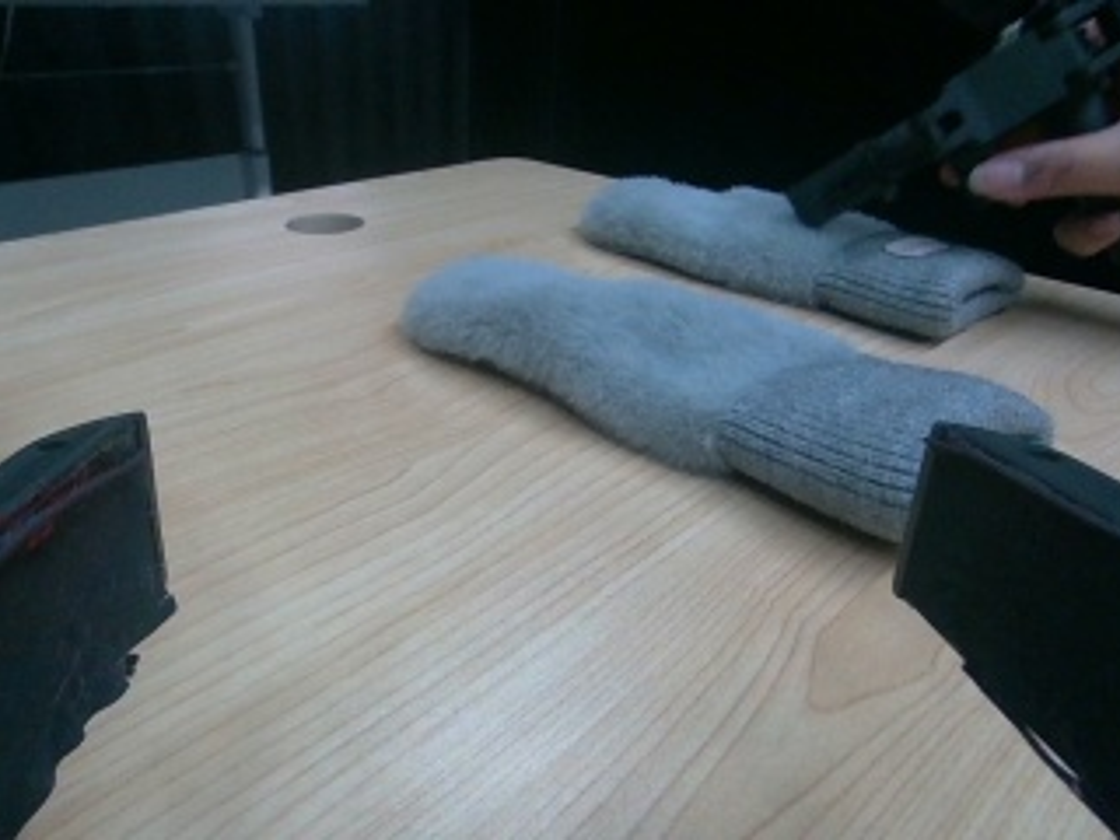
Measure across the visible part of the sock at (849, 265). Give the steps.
Physical span ~ 21.0 cm
Opposite edges: (594, 200), (1004, 305)
Span in pixels = sqrt((1004 - 594)**2 + (305 - 200)**2) = 423 px
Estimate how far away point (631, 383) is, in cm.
25.2
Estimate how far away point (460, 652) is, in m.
0.175
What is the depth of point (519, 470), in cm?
24.2
